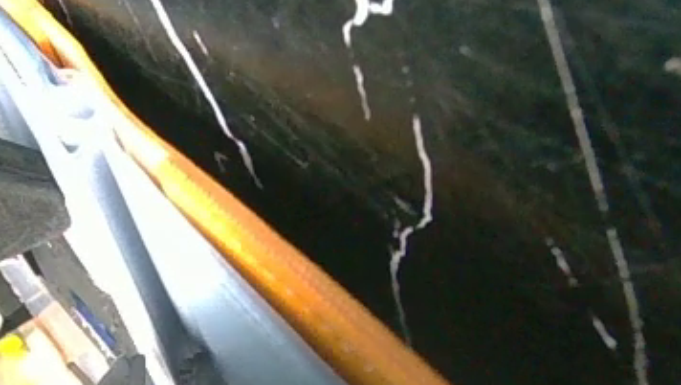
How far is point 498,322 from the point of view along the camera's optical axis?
76 mm

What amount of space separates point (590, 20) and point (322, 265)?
57 millimetres

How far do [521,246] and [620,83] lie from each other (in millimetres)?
19

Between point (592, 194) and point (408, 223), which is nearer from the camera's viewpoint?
point (592, 194)

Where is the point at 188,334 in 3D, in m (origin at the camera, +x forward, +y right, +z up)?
(0.120, -0.022, -0.021)

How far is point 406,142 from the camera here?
0.07m

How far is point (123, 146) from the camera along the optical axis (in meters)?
0.10

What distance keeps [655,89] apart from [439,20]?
1.5cm

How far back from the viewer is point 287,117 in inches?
3.28

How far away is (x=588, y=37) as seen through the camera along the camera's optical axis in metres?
0.05

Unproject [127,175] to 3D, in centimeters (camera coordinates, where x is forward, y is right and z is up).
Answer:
(10.7, -2.8, 0.2)

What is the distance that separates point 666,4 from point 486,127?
0.058 ft

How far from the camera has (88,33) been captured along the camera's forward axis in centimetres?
11.6

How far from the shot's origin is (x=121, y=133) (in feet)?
0.34

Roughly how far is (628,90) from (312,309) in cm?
4.4

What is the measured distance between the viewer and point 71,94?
112 mm

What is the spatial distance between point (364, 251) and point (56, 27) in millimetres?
59

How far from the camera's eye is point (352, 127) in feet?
0.24

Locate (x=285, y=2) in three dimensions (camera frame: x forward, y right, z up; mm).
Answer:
(70, -5, 15)

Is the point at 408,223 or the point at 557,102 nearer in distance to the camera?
the point at 557,102
